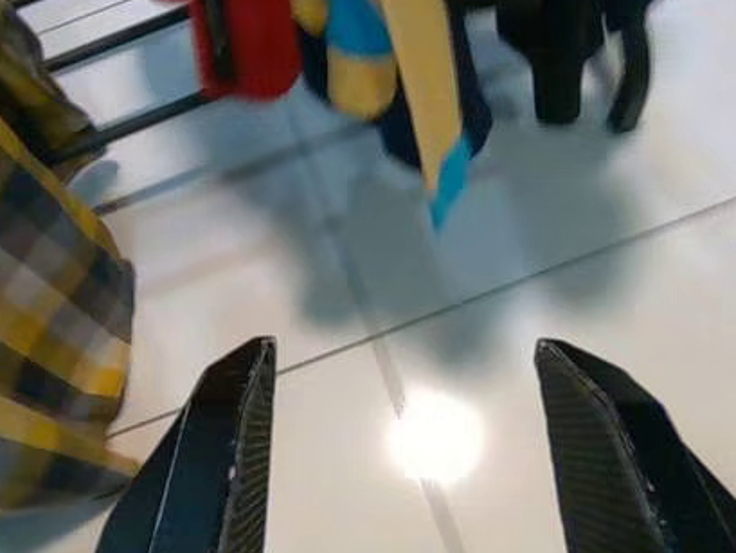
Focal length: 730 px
Q: Tell me if pixel (141,224) is nearer to the camera than 40 centimetres.
1: No 2: Yes
A: 1
Q: Depth comparison between pixel (242,200) and pixel (148,478): which is farther?
1: pixel (242,200) 2: pixel (148,478)
A: 1
Q: Camera distance of pixel (321,371)?
1: 72.3 centimetres 2: 15.3 centimetres 3: 33.2 centimetres
A: 1
Q: how far is pixel (634,99) from pixel (242,200) in real life
1: 74.4 centimetres 2: 43.6 centimetres
A: 2
Q: Depth estimate for pixel (166,215), please.
1: 154.3 centimetres 2: 43.2 centimetres 3: 22.8 centimetres 4: 81.6 centimetres
A: 4
Q: How far away does pixel (157,283) sit from the point where this was shot?
1: 78.6 centimetres 2: 171.3 centimetres
A: 1
Q: Estimate depth: pixel (634,99).
1: 76.7 centimetres 2: 151.5 centimetres
A: 1
